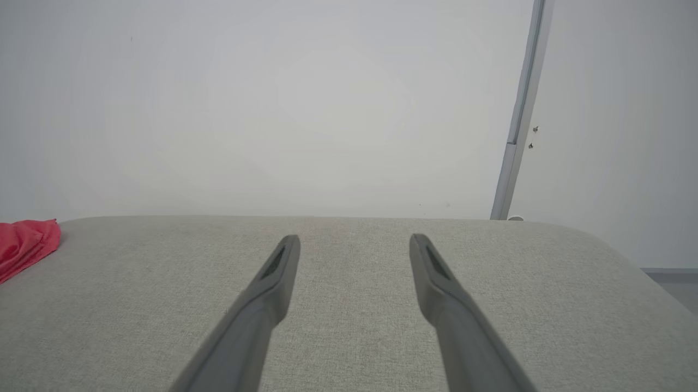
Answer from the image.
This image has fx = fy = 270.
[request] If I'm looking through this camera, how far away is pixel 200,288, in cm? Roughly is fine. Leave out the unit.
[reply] 33
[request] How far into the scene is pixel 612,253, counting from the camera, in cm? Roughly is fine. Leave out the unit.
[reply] 39
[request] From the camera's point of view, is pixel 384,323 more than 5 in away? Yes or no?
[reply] yes
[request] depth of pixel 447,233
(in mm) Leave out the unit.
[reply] 430
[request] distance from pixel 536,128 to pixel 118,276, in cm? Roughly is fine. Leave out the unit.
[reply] 83
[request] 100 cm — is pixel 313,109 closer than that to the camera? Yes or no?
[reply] yes
